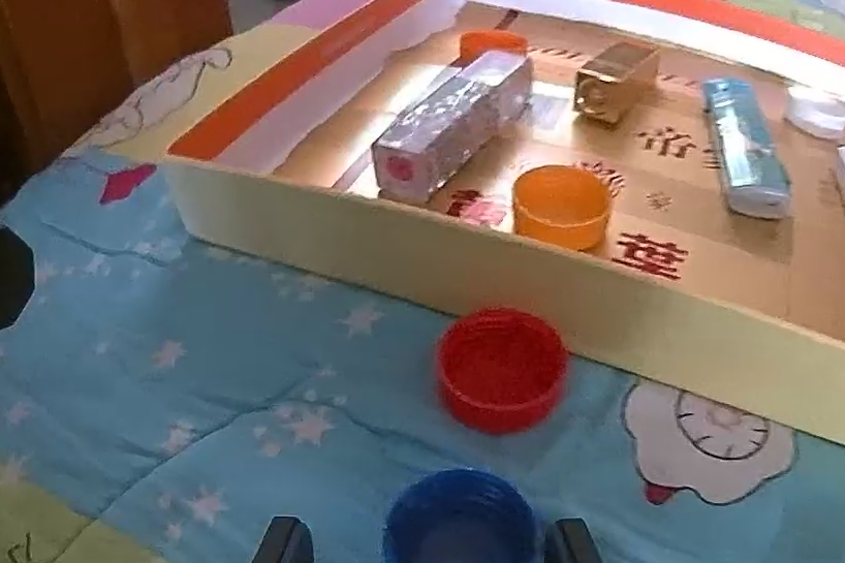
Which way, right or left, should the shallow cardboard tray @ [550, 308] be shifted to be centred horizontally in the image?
Left.
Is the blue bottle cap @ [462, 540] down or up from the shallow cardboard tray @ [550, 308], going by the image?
Down.
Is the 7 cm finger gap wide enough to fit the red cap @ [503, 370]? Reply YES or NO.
YES.
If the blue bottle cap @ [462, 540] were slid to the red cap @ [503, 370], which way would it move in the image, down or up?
Up.
